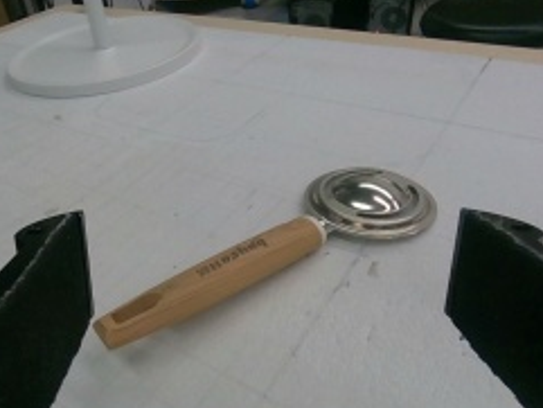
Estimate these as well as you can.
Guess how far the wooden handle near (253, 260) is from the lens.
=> 23.2 centimetres
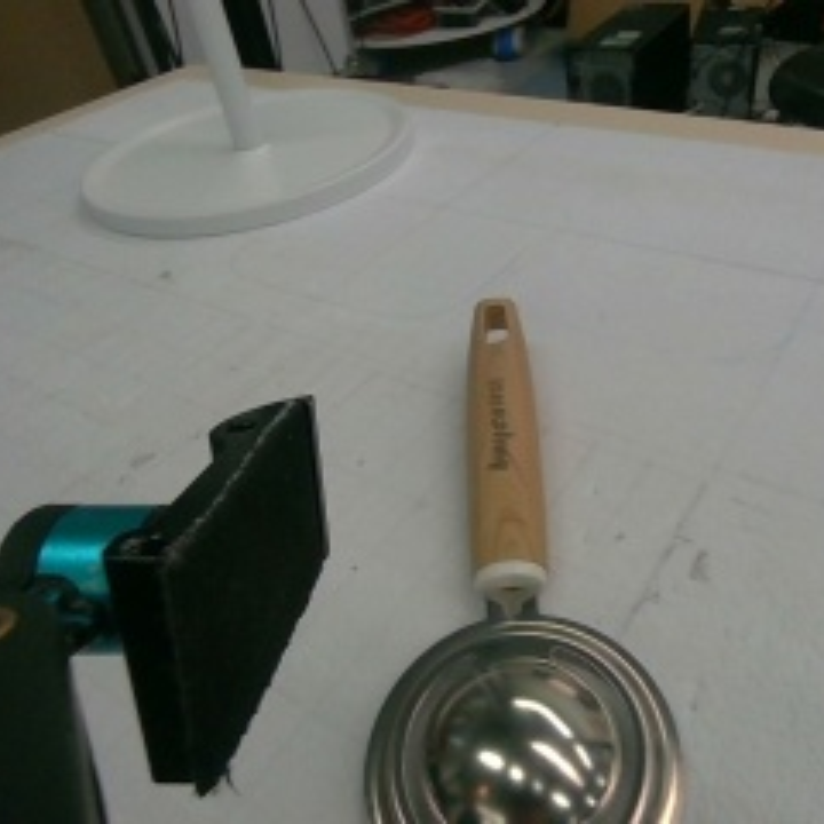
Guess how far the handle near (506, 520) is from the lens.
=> 20.8 centimetres
